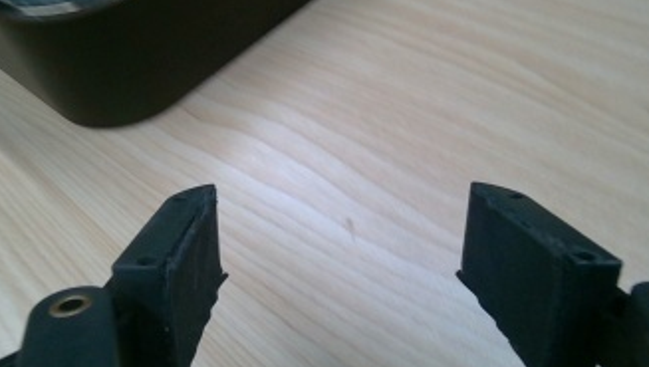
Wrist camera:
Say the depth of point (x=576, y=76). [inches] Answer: approximately 8.9 in
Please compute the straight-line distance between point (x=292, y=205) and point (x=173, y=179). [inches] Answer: approximately 2.3 in
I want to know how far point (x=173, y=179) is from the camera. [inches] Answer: approximately 7.7 in
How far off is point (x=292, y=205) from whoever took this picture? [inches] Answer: approximately 7.3 in
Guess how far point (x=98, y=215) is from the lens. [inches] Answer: approximately 7.3 in
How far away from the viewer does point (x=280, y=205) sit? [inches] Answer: approximately 7.3 in
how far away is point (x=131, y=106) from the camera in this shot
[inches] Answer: approximately 8.2 in
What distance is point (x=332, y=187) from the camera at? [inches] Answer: approximately 7.5 in
